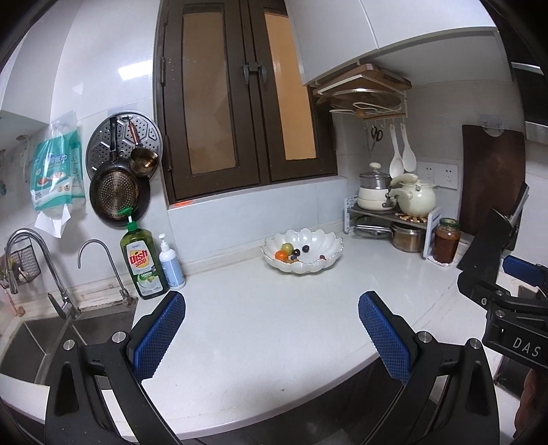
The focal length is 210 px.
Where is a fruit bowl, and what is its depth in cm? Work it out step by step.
Position in the image: (322, 243)
Endpoints: (264, 255), (343, 246)
Size in the image = √((343 − 264)² + (255 − 246)²) = 80 px
True size ≈ 27.7 cm
Depth = focal length × true size / size in the image = 210 × 27.7 / 80 = 72.7 cm
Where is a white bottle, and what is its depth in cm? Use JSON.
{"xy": [168, 257], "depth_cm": 60.5}
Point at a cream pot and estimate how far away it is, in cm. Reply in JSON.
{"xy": [415, 195], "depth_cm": 61.3}
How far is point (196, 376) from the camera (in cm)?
32.4
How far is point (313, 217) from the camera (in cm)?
90.3
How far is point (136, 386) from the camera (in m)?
0.044
